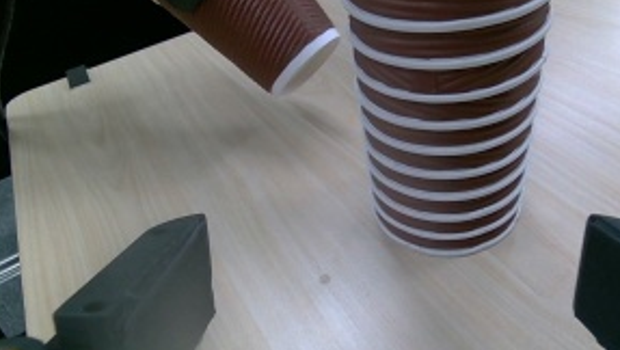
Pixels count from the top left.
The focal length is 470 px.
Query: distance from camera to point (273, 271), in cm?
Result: Looks like 26.1 cm.
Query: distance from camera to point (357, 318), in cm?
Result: Looks like 22.7 cm.
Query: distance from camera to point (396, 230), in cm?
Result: Looks like 25.1 cm.
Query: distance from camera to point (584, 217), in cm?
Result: Looks like 24.7 cm.
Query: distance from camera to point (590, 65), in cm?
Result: Looks like 35.9 cm.
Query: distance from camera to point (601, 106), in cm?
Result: Looks like 31.8 cm.
